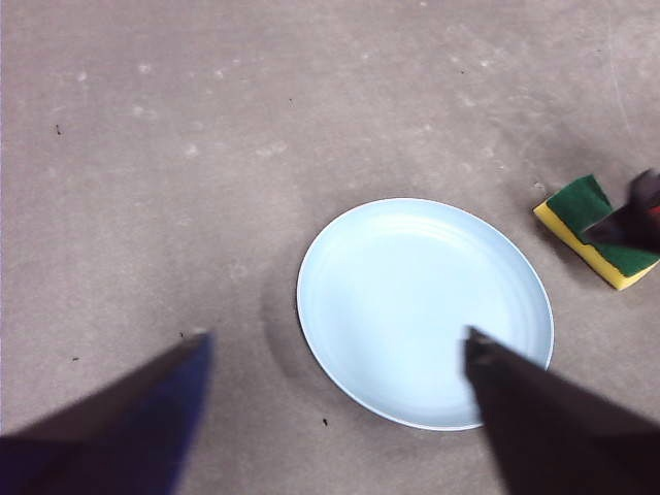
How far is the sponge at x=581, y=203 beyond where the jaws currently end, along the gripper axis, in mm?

295 mm more.

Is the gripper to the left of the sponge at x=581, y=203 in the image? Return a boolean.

True

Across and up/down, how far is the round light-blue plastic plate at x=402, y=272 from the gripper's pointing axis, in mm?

The in-plane displacement from the gripper axis to the round light-blue plastic plate at x=402, y=272 amounts to 55 mm right and 87 mm down.

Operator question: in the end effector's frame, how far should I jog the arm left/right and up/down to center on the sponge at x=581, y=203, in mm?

Aligning the claw with the sponge at x=581, y=203 in the tool frame takes 218 mm right and 39 mm down.

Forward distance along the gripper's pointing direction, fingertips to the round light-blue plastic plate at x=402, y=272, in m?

The round light-blue plastic plate at x=402, y=272 is 0.251 m ahead.

